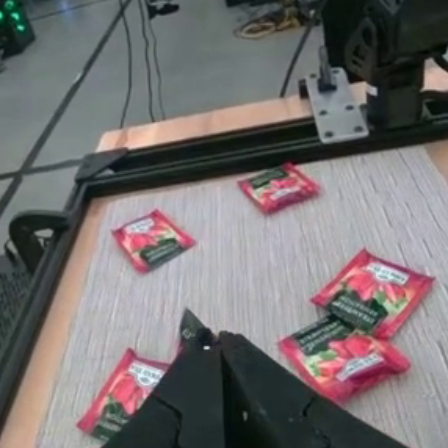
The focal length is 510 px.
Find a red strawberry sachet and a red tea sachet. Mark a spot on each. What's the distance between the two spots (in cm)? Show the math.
Red strawberry sachet: at (279, 185), depth ≈ 53.6 cm
Red tea sachet: at (151, 238), depth ≈ 53.0 cm
Gap in the image plane ≈ 14.7 cm
Depth gap = 53.6 - 53.0 = 0.6 cm
Total distance = √(gap in the image plane² + depth gap²) = √(14.7² + 0.6²) = 14.7 cm
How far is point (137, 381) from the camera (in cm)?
39.1
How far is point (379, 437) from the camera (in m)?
0.062
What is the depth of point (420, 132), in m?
0.529
